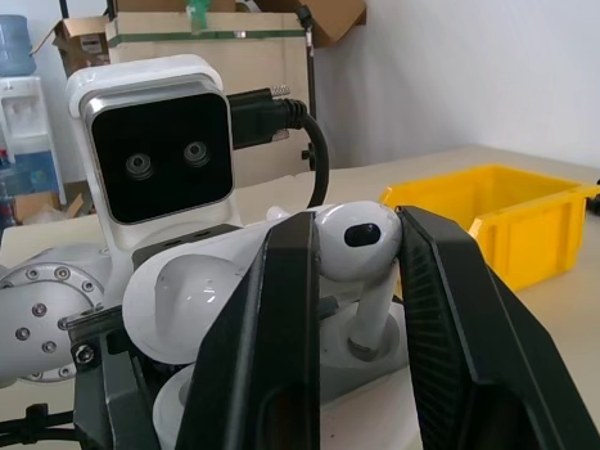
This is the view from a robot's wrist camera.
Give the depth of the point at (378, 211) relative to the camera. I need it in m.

0.091 m

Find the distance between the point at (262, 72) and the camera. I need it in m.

1.048 m

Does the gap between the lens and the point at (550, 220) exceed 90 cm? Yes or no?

no

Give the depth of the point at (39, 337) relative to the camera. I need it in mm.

210 mm

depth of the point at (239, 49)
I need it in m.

1.017 m

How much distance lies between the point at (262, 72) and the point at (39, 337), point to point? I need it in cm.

91.4 cm

